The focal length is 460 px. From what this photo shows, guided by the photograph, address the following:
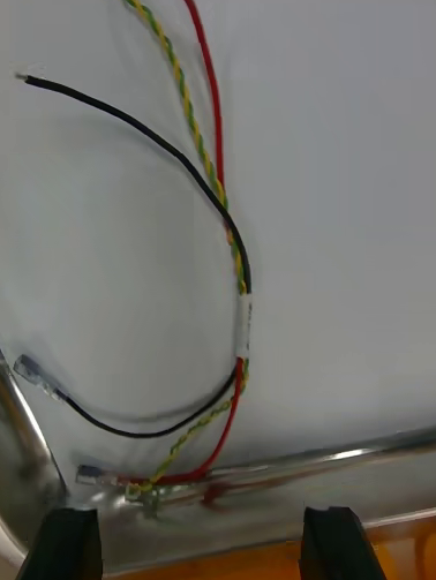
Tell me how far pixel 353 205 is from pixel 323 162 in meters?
0.017

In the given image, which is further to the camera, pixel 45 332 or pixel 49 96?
pixel 45 332

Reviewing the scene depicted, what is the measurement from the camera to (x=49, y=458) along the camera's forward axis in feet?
0.583

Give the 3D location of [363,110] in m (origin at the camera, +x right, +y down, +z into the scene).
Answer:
(0.041, -0.051, 0.131)

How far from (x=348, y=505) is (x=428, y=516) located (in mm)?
26

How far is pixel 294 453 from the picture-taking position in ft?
0.587

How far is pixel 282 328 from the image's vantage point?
0.517 feet

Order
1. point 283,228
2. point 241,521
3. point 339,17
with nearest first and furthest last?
point 339,17
point 283,228
point 241,521

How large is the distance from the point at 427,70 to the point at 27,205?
12.3 cm

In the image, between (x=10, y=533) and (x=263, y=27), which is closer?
(x=263, y=27)

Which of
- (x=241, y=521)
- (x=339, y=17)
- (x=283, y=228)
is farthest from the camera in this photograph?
(x=241, y=521)

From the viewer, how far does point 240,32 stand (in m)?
0.124

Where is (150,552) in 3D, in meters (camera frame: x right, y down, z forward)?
(-0.026, 0.101, 0.170)

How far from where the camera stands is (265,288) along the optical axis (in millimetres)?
152

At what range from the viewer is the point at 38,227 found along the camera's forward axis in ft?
0.472

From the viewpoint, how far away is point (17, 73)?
12.7 centimetres

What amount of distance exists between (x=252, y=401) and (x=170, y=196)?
81mm

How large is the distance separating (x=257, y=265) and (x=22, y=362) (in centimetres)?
9.2

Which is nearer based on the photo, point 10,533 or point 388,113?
point 388,113

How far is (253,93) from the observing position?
129 mm

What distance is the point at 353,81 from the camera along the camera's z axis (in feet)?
0.422

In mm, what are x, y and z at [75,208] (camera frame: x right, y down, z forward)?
(-45, -26, 141)

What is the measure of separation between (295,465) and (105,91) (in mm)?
148
